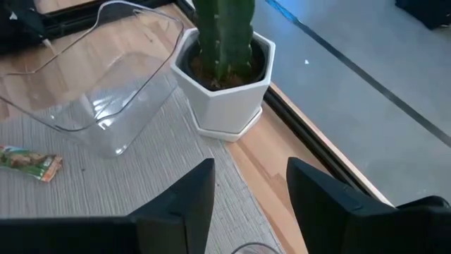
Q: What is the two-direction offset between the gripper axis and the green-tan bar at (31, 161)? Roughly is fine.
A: It's 31 cm to the left and 11 cm down.
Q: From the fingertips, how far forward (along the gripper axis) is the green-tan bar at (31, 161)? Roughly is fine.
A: It's 21 cm.
